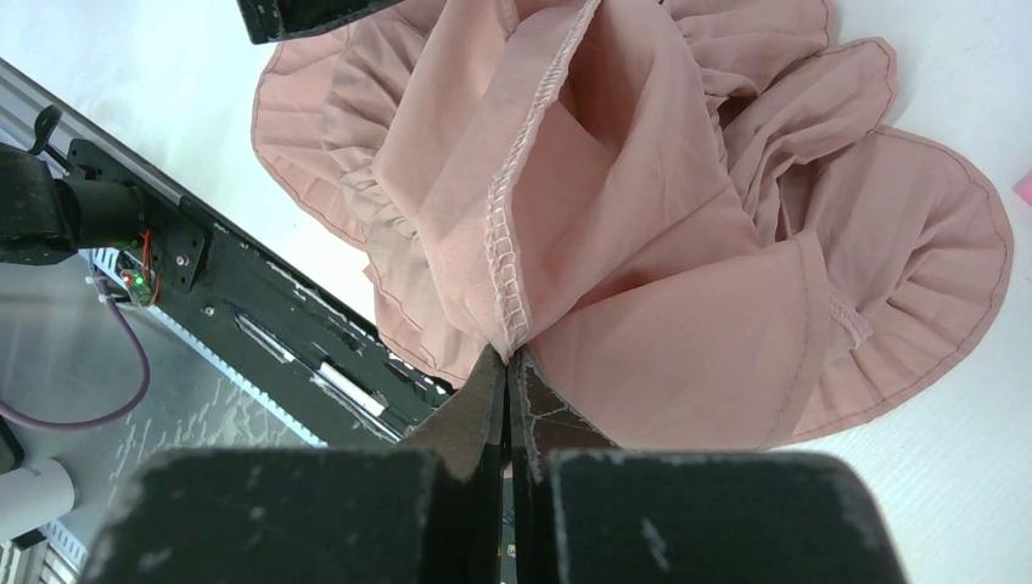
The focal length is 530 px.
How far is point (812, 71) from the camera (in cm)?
28.8
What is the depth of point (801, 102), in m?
0.284
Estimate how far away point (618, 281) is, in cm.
19.8
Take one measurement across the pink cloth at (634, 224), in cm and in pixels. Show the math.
Real size ~ 44.7 cm
Edges: (325, 224), (1007, 224)
Apparent size = 1007 - 325 = 682 px
